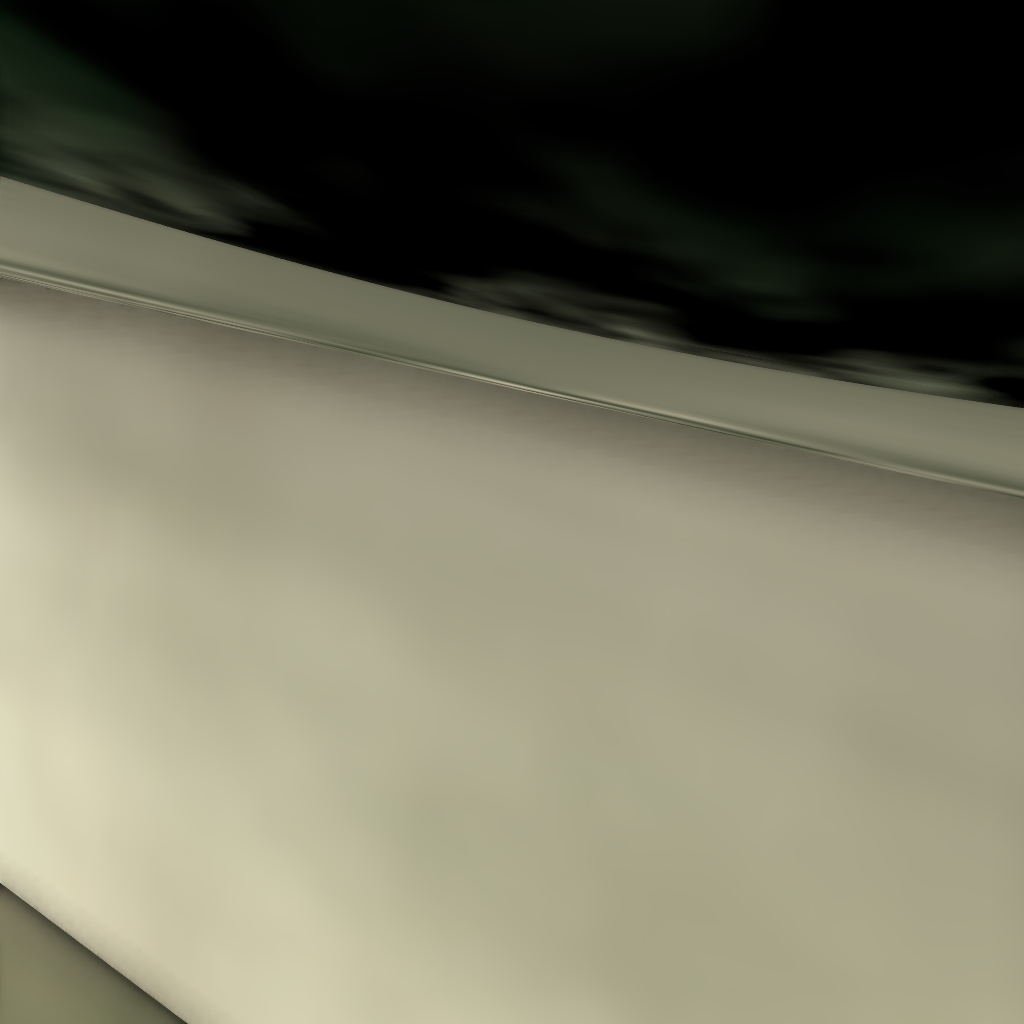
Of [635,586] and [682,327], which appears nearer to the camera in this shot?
[682,327]

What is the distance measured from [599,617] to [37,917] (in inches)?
23.05

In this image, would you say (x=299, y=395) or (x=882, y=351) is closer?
(x=882, y=351)

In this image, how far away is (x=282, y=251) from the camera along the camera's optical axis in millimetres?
181

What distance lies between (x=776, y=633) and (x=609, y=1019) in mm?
235

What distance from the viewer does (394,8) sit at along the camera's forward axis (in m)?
0.05

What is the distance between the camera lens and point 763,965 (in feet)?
0.92

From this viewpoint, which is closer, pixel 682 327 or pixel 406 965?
pixel 682 327

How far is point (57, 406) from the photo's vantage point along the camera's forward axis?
418 mm

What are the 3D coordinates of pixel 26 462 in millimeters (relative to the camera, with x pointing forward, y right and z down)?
(438, -368, -37)

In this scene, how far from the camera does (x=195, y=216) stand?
15.4 centimetres

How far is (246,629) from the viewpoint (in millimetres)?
376

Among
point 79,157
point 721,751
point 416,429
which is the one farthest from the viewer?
point 416,429

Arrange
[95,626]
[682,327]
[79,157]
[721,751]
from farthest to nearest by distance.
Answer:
[95,626]
[721,751]
[682,327]
[79,157]

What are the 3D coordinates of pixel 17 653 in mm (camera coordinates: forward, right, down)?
(469, -401, 115)

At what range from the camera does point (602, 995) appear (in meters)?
0.31

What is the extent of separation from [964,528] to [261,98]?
272mm

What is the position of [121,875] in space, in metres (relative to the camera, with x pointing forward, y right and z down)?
(0.453, -0.306, 0.284)

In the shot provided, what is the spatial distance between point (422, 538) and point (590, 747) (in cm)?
14.2

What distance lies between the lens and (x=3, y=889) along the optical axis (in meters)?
0.52

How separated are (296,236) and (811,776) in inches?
11.54

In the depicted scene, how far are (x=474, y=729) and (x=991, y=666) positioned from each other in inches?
9.43

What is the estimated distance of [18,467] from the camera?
442mm
